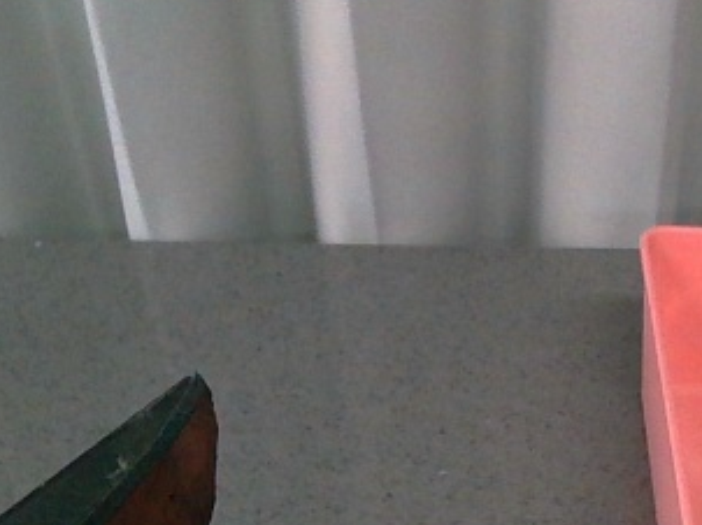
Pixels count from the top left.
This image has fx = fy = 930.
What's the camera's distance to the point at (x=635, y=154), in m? 0.614m
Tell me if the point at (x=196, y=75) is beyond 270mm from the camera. yes
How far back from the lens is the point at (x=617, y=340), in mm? 567mm
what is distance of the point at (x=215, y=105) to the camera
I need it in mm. 669mm
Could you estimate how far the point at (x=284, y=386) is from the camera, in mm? 563mm
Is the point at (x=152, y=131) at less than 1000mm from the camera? yes
